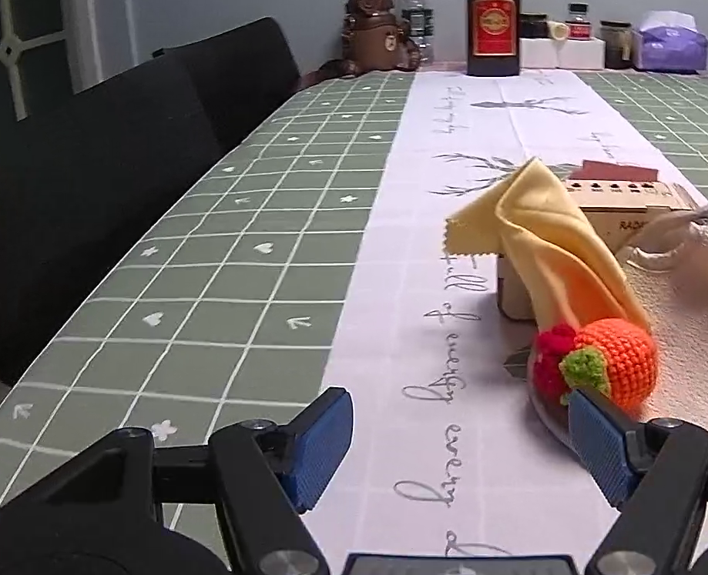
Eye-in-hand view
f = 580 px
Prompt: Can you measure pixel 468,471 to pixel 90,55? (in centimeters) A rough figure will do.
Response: 134 centimeters

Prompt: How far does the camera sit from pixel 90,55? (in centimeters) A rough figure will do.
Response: 120 centimeters

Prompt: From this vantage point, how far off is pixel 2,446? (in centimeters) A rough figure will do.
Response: 27 centimeters

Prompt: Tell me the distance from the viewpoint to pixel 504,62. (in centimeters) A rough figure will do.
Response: 94 centimeters

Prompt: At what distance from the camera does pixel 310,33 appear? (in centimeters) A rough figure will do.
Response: 113 centimeters

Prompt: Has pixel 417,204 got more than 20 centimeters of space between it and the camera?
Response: Yes

